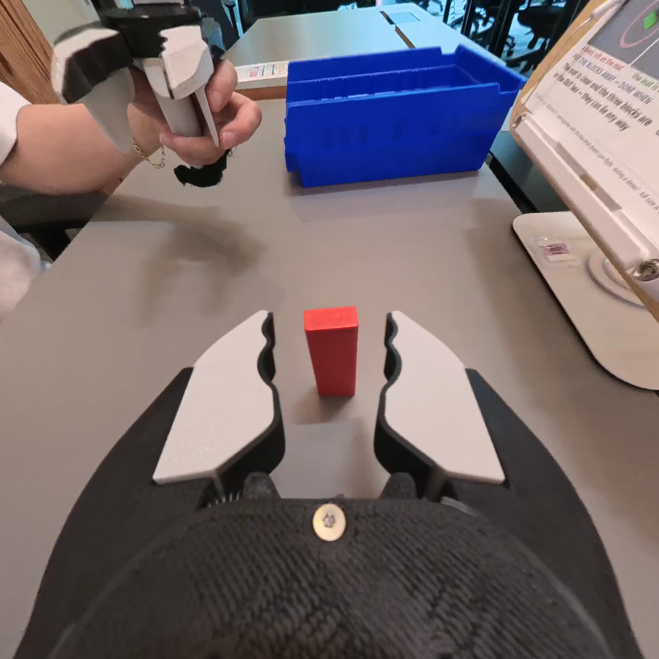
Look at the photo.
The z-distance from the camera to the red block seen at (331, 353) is seventeen centimetres.
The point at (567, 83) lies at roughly twenty-three centimetres from the camera.
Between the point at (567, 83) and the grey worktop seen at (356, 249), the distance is twenty-two centimetres.
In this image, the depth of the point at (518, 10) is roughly two hundred seventy-four centimetres.
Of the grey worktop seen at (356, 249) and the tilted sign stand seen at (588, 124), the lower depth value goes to the tilted sign stand.
